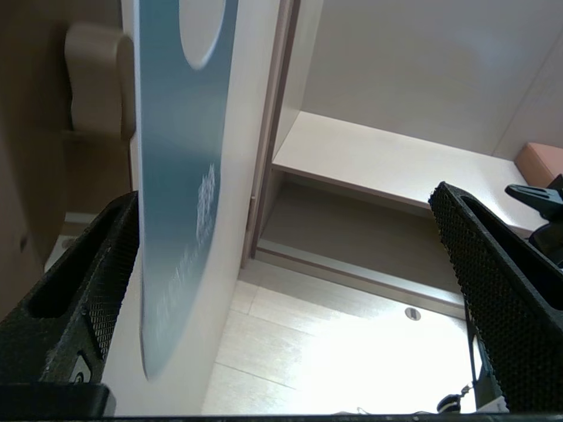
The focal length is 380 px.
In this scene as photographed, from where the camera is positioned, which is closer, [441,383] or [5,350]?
[5,350]

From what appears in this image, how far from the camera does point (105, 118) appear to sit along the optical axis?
13.1cm

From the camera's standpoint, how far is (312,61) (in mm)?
1389

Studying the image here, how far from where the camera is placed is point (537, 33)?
1259 millimetres

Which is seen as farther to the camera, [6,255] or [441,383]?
[441,383]

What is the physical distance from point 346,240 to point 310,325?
432mm

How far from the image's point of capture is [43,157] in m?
0.130

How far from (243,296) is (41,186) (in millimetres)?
1134

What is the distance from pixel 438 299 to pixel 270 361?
65.1 centimetres

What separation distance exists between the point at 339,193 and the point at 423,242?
41.1 cm

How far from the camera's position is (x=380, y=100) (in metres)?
1.446

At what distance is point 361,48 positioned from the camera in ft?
4.433

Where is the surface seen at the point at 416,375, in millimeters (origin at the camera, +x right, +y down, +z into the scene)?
(403, 493, 1168)

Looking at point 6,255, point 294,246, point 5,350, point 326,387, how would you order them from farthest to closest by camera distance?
point 294,246 > point 326,387 > point 6,255 > point 5,350

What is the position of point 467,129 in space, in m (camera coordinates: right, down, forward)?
(0.686, -0.301, 1.465)

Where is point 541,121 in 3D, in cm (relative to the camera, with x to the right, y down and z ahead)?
(91.3, -31.7, 141.3)

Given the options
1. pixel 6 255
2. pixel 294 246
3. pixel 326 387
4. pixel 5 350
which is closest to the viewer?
pixel 5 350

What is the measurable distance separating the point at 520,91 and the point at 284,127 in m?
0.838

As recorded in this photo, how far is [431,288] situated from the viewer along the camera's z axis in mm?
1397

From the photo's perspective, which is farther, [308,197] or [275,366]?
[308,197]

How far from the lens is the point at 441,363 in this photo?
1222 mm

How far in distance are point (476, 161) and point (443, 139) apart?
14.7 cm

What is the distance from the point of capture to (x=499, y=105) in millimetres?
1400
